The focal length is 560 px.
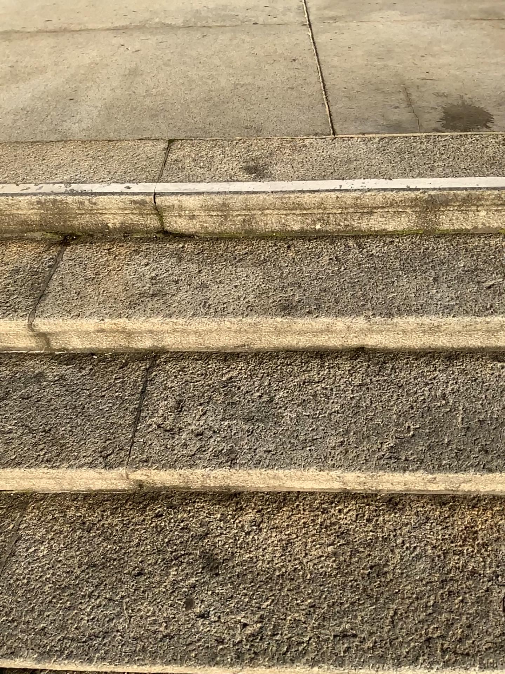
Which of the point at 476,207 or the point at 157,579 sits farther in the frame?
the point at 476,207

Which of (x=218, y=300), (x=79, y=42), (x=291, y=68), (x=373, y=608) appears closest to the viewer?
(x=373, y=608)

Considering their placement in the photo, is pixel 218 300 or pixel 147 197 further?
pixel 147 197

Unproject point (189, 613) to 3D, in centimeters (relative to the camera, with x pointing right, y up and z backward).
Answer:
(-11, -52, -103)

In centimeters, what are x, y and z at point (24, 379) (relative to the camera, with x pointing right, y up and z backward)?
(-54, -12, -131)

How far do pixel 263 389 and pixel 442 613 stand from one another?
556 millimetres

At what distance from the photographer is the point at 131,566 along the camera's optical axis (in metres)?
1.10

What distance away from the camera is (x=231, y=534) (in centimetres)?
115

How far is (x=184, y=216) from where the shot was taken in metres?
1.44

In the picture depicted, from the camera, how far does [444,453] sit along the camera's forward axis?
1.12m

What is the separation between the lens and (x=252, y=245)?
1473 mm

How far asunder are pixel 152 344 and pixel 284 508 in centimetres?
48

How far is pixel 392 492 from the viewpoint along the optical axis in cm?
119

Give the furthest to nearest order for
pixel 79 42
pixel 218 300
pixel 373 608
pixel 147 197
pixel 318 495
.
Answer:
1. pixel 79 42
2. pixel 147 197
3. pixel 218 300
4. pixel 318 495
5. pixel 373 608

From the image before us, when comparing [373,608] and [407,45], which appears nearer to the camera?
[373,608]

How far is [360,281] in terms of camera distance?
1.34 metres

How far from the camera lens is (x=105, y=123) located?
5.78 ft

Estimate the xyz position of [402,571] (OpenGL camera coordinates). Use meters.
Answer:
(0.29, -0.47, -1.08)

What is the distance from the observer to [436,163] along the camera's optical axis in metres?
1.48

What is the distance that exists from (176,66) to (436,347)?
160 centimetres

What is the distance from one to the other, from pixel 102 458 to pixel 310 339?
521mm

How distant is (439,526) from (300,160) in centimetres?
97

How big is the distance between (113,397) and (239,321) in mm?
333
